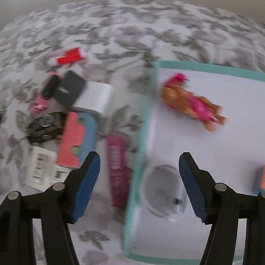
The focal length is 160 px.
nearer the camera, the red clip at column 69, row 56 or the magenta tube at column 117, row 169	magenta tube
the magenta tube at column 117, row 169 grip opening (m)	0.021
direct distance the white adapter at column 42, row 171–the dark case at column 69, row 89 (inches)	4.2
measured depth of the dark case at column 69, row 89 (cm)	19.0
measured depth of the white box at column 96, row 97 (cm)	19.6
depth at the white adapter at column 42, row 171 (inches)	6.2
